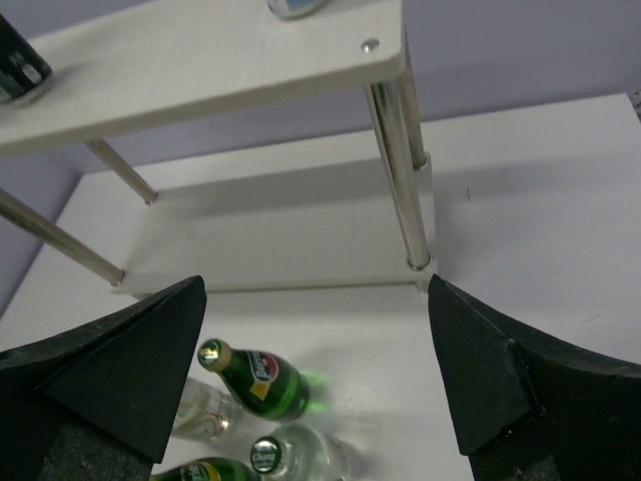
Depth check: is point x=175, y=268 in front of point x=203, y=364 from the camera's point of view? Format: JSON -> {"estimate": false}
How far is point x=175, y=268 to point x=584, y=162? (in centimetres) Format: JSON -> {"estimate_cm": 61}
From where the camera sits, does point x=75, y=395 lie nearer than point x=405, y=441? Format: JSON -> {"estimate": true}
